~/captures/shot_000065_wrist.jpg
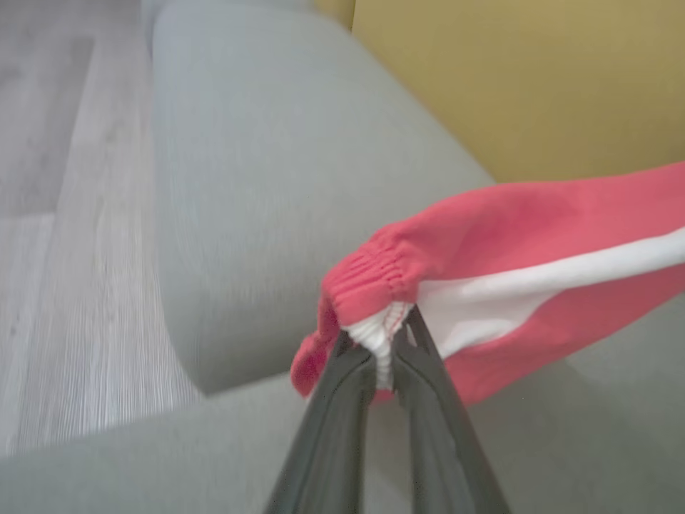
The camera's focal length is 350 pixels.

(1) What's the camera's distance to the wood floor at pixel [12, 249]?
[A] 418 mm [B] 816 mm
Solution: B
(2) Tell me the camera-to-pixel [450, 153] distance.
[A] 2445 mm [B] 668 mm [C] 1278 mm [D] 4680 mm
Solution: B
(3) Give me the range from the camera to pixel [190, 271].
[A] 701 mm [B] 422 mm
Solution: B
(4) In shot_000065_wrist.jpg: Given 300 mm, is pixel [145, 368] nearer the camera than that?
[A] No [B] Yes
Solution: A
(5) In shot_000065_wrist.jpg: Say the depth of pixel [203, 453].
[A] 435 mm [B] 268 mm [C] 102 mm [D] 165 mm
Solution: B
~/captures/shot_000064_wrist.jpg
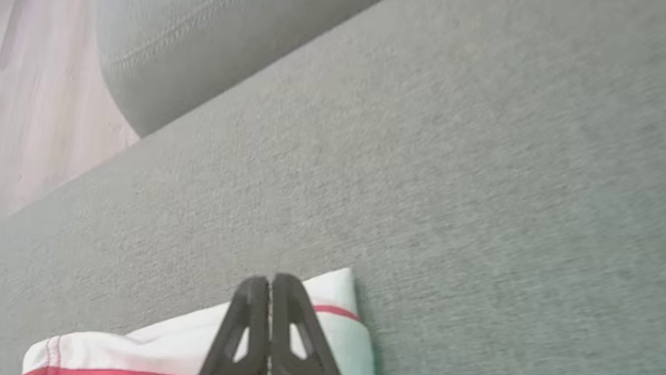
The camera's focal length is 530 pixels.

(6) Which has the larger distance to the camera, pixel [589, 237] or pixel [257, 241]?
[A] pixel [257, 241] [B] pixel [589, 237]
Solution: A
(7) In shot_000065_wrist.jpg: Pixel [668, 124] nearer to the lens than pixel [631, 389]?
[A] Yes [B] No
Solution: B
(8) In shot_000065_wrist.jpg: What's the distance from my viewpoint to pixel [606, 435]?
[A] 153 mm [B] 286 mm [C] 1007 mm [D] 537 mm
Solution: B
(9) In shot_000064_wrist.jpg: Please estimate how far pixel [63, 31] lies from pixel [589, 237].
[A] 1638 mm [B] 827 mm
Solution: A
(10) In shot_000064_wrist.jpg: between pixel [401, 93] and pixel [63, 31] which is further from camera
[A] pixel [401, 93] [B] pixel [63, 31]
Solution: B
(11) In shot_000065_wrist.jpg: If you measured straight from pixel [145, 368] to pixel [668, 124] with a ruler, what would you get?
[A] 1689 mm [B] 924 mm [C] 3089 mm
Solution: B
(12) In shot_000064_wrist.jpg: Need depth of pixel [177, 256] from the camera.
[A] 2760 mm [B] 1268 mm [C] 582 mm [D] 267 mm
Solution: D
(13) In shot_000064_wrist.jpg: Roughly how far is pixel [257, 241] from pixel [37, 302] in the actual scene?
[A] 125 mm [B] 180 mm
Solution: B
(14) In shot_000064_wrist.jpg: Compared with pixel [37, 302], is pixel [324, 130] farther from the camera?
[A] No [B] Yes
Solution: A
